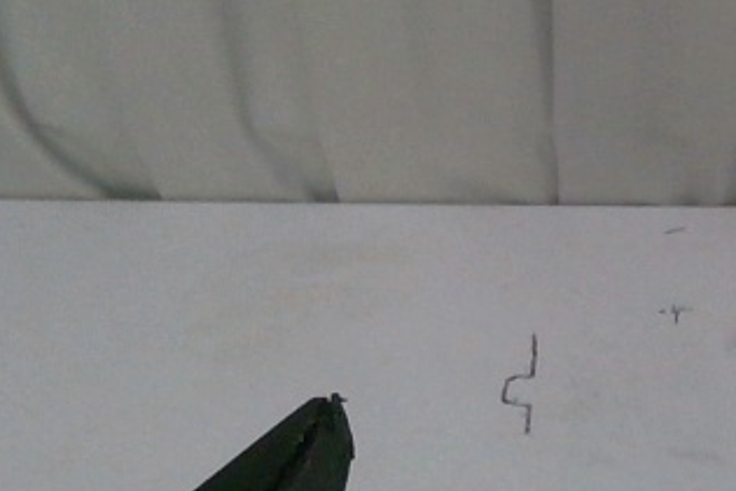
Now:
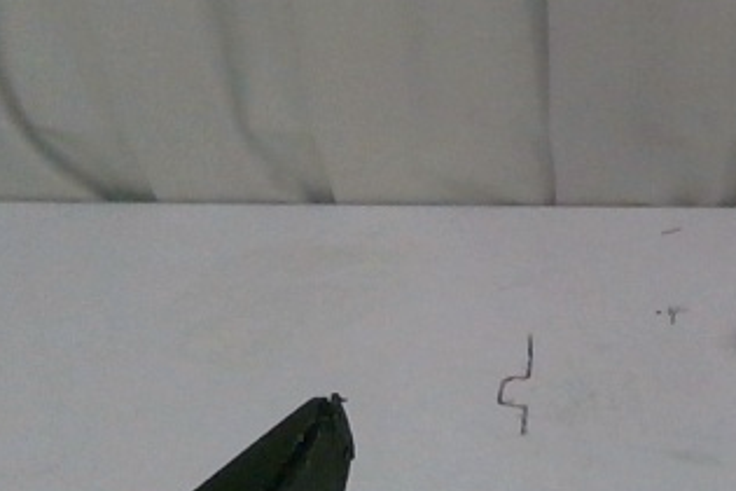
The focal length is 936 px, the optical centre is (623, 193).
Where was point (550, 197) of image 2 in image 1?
[553, 196]
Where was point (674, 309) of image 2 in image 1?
[677, 308]
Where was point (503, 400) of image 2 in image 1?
[507, 399]
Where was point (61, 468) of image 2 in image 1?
[65, 465]
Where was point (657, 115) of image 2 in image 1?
[661, 114]
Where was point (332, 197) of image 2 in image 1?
[336, 196]
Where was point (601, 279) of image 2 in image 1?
[604, 278]
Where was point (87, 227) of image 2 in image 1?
[90, 225]
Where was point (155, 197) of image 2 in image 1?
[159, 195]
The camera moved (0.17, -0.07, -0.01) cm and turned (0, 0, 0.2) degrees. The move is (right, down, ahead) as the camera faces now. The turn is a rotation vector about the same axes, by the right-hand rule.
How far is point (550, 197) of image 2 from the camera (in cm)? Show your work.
In image 1: (553, 196)
Lens distortion: small
Without the rotation = (553, 196) rotated by (0, 0, -0.2) degrees = (553, 196)
Disparity in x = 553 - 550 = 3 px, too small to triangulate
Depth by eye ≈ 60.7 cm
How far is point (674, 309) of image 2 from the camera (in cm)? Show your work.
In image 1: (677, 308)
Lens distortion: small
Without the rotation = (677, 308) rotated by (0, 0, -0.2) degrees = (677, 308)
Disparity in x = 677 - 674 = 3 px, too small to triangulate
Depth by eye ≈ 52.5 cm
